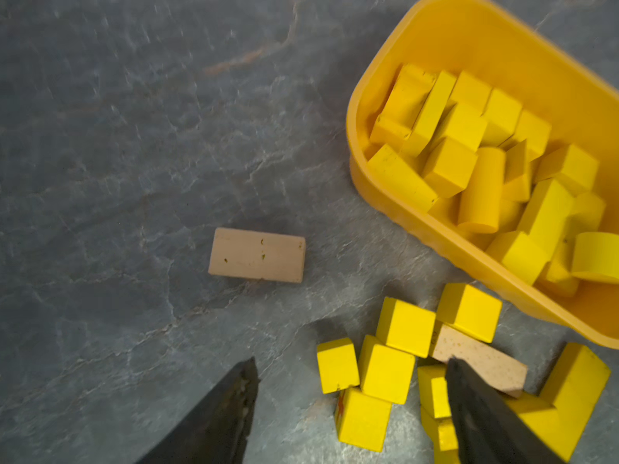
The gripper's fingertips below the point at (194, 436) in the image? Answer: Nope.
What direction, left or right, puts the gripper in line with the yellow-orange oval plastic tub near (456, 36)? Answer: To reach the yellow-orange oval plastic tub near (456, 36), the hand has to go right.
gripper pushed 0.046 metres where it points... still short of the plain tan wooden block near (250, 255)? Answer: yep
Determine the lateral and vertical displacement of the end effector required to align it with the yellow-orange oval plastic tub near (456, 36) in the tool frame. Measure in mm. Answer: To line the gripper up with the yellow-orange oval plastic tub near (456, 36) in its own frame, it should move 88 millimetres right and 122 millimetres up.
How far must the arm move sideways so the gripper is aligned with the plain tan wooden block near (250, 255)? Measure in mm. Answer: Centering the tool tip on the plain tan wooden block near (250, 255) calls for a sideways translation of 63 millimetres left.
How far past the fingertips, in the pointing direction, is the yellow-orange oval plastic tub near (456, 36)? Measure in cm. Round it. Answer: Projected onto the approach axis, the distance from the fingertips to the yellow-orange oval plastic tub near (456, 36) comes to 19 centimetres.
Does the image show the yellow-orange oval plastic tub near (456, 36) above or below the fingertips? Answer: The yellow-orange oval plastic tub near (456, 36) appears above the fingertips in the image.
